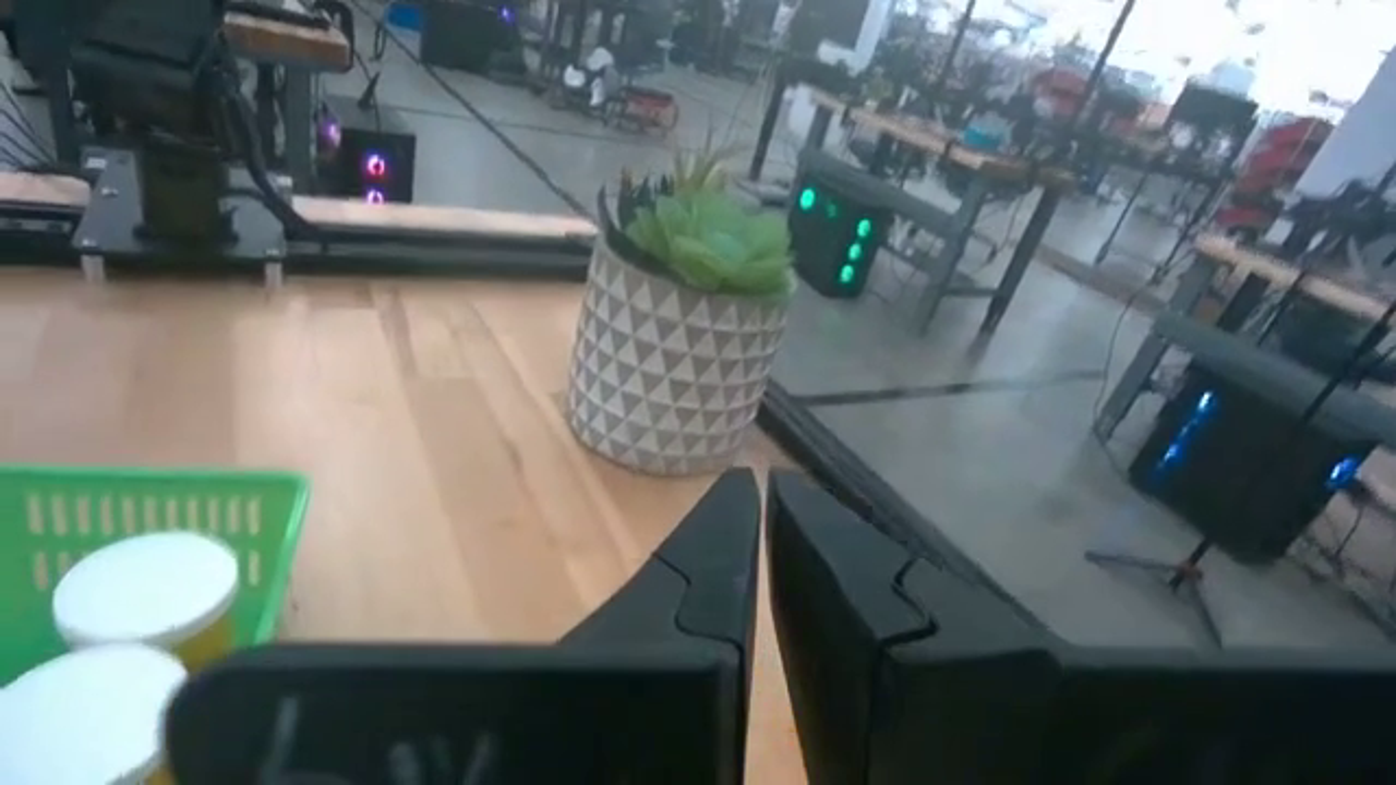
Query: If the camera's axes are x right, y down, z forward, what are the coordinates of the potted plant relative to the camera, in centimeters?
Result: (-0.3, -6.2, 39.6)
